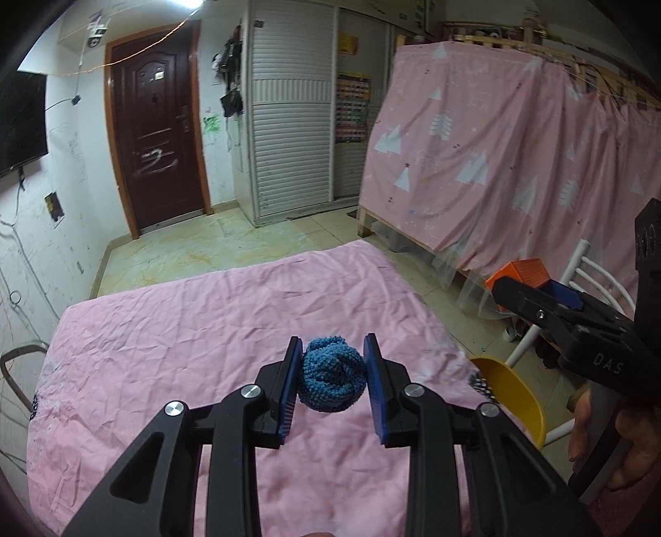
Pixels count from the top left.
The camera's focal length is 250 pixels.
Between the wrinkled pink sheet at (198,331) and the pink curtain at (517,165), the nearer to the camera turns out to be the wrinkled pink sheet.
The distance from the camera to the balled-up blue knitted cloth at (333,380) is 0.10 meters.
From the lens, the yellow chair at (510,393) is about 0.35 meters away.
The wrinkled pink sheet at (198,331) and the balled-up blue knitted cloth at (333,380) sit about 0.23 meters from each other.
